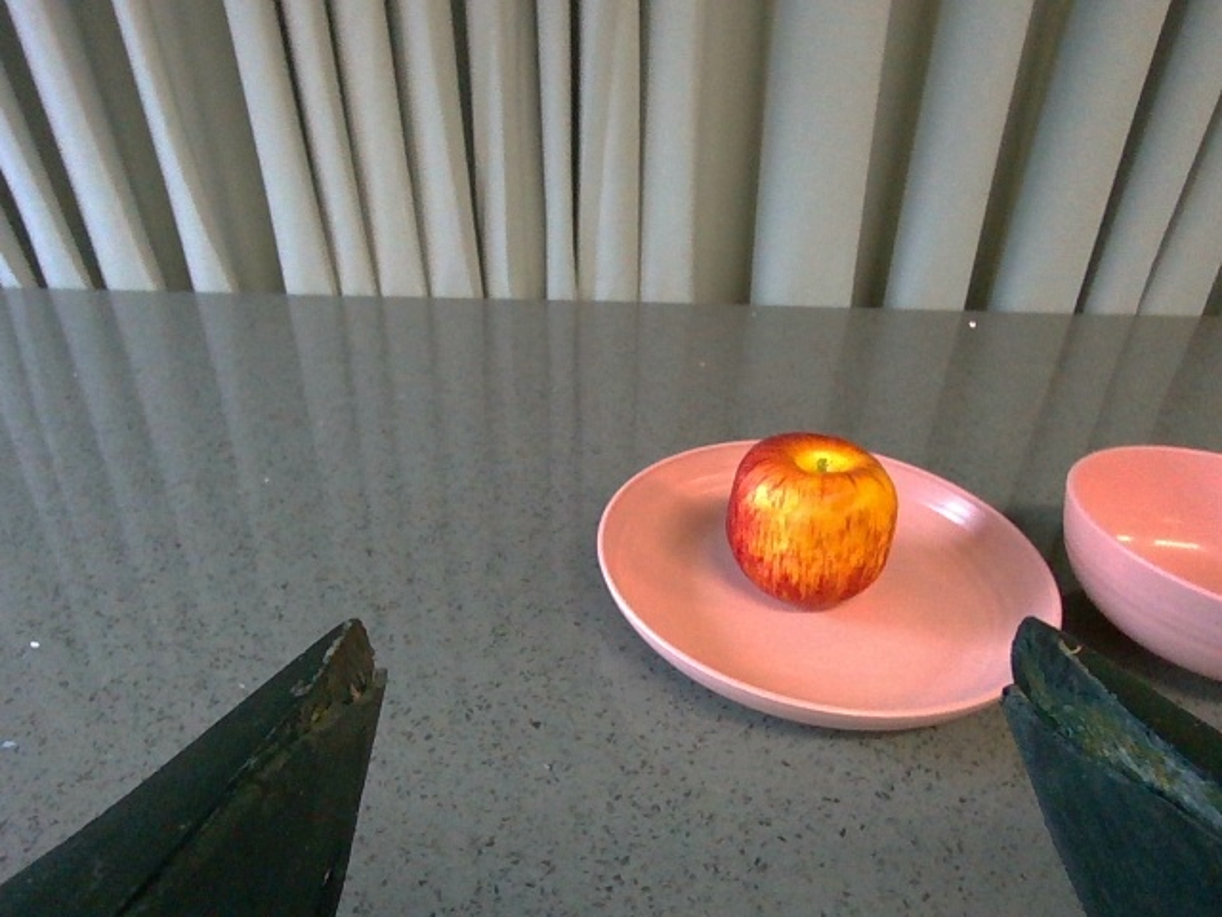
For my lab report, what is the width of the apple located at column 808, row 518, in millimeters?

approx. 68 mm

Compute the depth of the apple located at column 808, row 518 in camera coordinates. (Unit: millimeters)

approx. 301 mm

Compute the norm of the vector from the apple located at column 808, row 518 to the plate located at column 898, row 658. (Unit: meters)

approx. 0.070 m

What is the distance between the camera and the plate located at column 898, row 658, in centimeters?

approx. 30.9 cm

